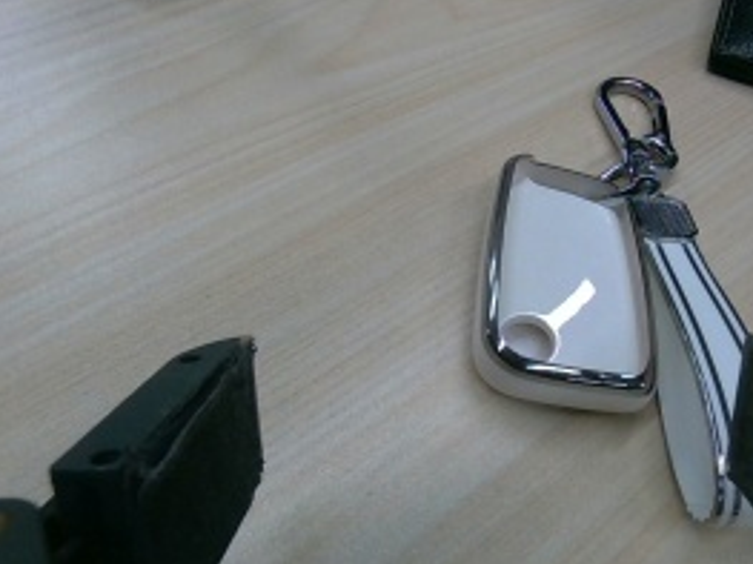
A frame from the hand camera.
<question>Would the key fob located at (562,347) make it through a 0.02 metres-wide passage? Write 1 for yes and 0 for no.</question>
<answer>0</answer>
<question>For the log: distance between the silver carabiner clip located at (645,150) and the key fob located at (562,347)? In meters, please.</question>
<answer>Around 0.080 metres, point to point.</answer>
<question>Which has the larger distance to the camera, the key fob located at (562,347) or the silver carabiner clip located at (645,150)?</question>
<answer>My answer is the silver carabiner clip.</answer>
